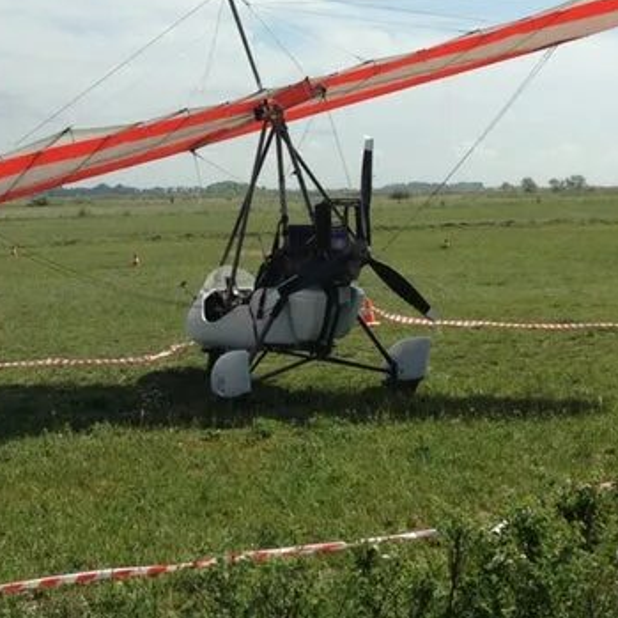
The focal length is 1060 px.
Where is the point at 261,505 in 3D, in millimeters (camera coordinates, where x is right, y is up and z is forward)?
(-381, -1537, 8465)

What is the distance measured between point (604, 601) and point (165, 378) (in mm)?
9922

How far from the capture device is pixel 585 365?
1444 cm

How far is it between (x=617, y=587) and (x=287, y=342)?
7.71 meters

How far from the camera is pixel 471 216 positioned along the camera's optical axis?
77954mm

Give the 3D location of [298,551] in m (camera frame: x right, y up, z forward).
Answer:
(-0.07, -1.55, 6.96)

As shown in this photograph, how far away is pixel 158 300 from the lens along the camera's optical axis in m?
25.3

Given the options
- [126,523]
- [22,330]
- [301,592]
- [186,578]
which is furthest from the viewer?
[22,330]

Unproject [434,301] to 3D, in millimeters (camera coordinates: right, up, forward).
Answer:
(2780, 172, 23919)

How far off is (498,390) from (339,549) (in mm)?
6170

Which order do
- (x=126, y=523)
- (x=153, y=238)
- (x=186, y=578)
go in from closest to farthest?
1. (x=186, y=578)
2. (x=126, y=523)
3. (x=153, y=238)

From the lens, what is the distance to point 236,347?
13025mm

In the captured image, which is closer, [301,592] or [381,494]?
[301,592]

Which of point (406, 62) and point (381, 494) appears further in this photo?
point (406, 62)

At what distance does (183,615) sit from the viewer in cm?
518

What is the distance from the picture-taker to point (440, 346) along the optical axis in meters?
16.8

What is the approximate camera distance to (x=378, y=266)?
12.8m

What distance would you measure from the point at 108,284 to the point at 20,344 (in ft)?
36.2

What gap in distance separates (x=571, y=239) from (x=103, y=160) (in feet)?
123

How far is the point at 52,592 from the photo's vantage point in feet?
20.7

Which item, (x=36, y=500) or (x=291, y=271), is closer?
(x=36, y=500)

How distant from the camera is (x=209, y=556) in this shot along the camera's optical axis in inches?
286

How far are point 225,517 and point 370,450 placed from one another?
7.39 feet
